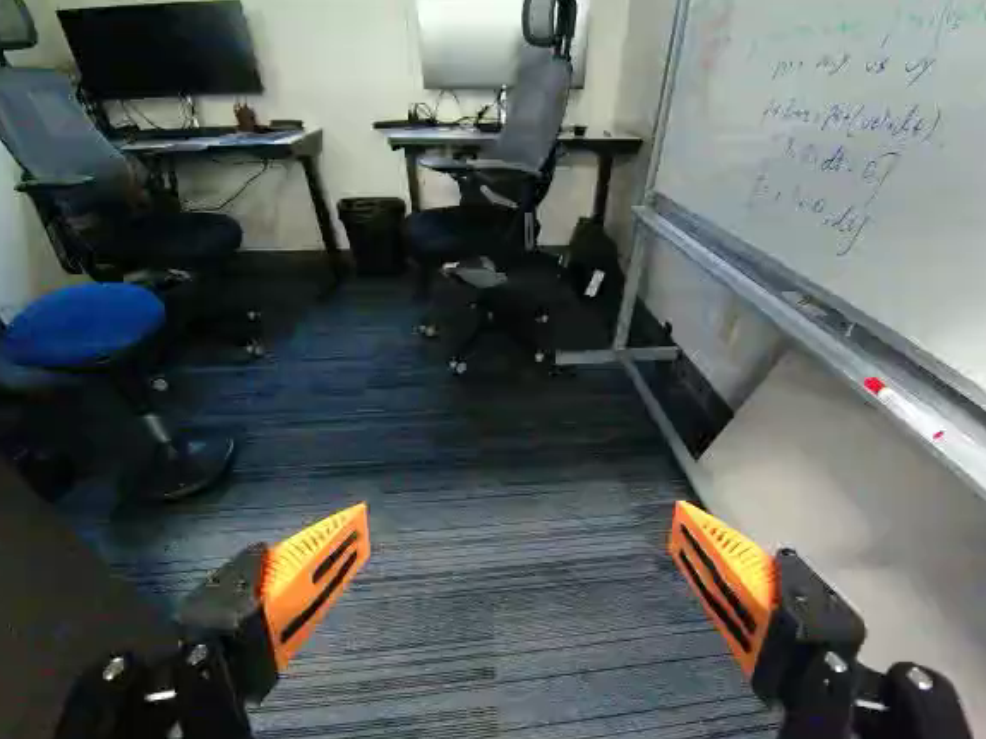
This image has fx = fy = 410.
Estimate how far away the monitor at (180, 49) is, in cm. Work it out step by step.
Real span ≈ 80.4 cm
Opposite edges: (74, 55), (251, 46)
Span in pixels = √((251 - 74)² + (55 - 46)²) = 177 px
Depth = focal length × real span / span in pixels = 410 × 80.4 / 177 = 186.2 cm
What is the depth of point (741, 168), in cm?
90.1
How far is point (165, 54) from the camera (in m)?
1.84
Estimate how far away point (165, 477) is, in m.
1.20
